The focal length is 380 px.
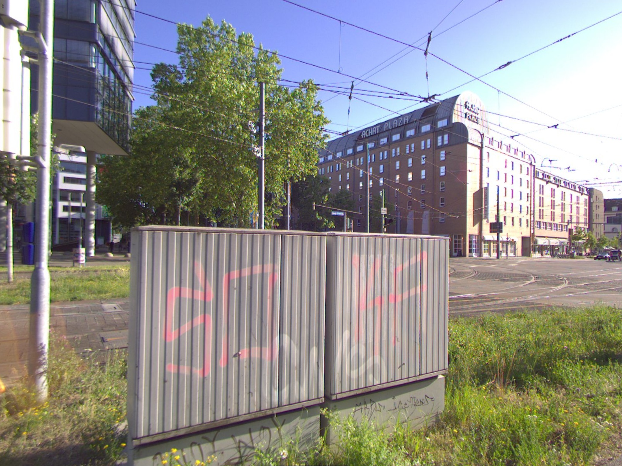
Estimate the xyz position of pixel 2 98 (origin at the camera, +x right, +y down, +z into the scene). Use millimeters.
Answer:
(-2737, -1143, 3416)

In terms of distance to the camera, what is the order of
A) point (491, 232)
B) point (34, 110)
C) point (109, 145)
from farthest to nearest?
point (491, 232)
point (109, 145)
point (34, 110)

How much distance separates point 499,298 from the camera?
11.7 meters

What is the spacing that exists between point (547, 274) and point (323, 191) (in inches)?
1530

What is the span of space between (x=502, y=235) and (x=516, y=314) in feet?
246

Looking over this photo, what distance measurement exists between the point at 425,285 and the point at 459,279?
51.9ft

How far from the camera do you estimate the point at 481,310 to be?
8.85 meters

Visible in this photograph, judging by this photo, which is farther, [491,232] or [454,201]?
[491,232]

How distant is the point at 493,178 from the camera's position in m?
73.6

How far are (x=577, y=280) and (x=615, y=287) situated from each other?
2819mm

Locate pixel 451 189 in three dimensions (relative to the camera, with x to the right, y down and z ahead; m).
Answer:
(25.25, -7.43, 68.52)

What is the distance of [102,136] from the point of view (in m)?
33.1

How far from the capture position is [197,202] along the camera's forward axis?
4673cm

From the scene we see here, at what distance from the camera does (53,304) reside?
9398mm

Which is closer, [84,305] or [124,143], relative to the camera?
[84,305]

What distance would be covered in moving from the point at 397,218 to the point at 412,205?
526cm

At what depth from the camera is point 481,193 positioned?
229 feet

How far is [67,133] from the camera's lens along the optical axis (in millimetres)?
32035

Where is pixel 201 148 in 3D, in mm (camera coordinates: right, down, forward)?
(-8676, -6435, 30347)

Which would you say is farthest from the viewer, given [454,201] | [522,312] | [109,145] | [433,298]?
[454,201]

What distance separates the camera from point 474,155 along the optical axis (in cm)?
6872

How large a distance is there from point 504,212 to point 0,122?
84.4 meters

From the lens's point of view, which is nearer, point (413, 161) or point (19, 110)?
point (19, 110)
